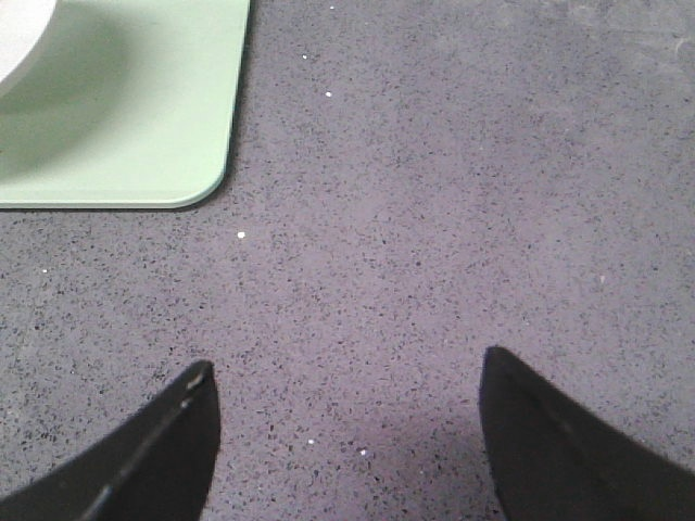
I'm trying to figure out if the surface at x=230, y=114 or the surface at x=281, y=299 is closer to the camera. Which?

the surface at x=281, y=299

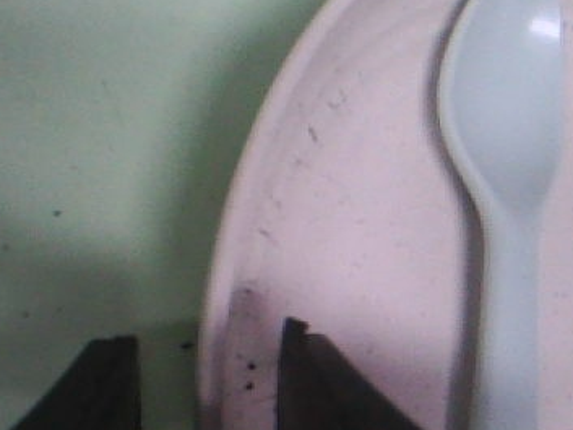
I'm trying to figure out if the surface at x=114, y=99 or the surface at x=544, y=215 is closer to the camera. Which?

the surface at x=114, y=99

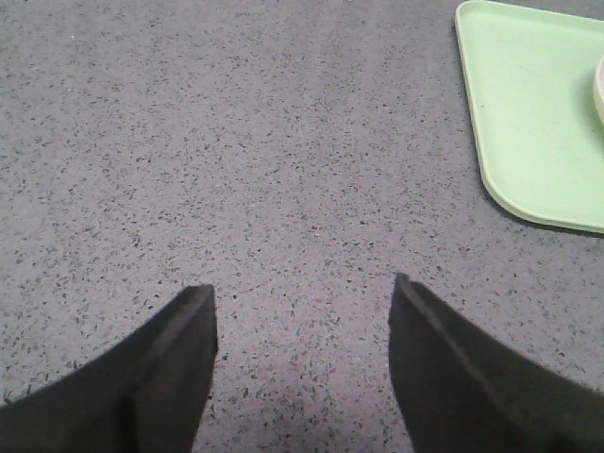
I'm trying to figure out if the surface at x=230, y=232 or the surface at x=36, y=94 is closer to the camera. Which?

the surface at x=230, y=232

